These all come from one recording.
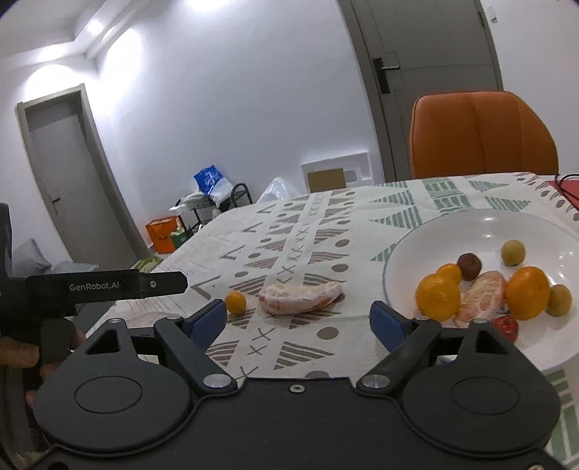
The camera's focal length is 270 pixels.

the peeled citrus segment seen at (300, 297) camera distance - 10.0 inches
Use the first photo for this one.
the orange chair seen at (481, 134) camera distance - 23.3 inches
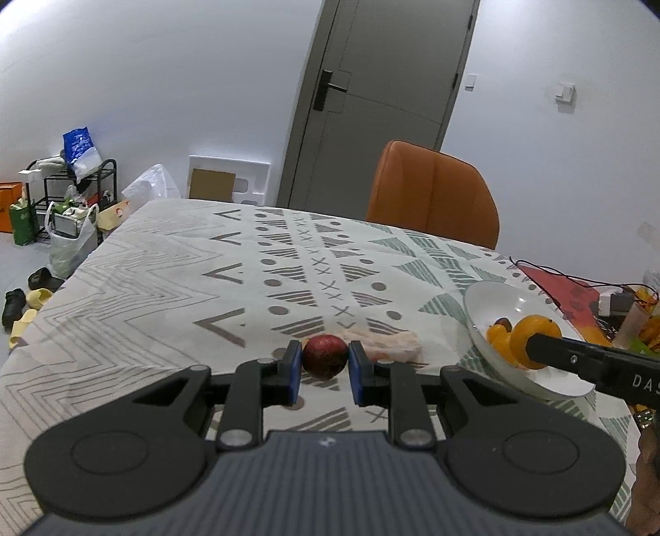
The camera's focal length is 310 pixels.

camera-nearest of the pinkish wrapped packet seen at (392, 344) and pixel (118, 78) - The pinkish wrapped packet seen at (392, 344)
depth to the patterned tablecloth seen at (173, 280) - 11.1 inches
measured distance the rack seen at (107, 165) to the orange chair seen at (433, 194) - 66.9 inches
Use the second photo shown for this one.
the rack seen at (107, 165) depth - 52.8 inches
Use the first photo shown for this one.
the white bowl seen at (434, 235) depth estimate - 10.0 inches
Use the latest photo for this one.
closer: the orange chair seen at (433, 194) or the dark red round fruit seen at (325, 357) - The dark red round fruit
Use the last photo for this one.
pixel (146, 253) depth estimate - 12.1 inches
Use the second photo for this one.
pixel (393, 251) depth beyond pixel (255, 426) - 15.6 inches
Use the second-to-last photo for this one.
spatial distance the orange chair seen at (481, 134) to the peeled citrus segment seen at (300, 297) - 28.0 inches
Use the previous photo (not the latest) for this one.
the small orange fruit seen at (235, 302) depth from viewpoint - 10.9 inches
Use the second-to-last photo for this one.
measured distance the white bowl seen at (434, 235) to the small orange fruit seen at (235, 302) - 8.7 inches
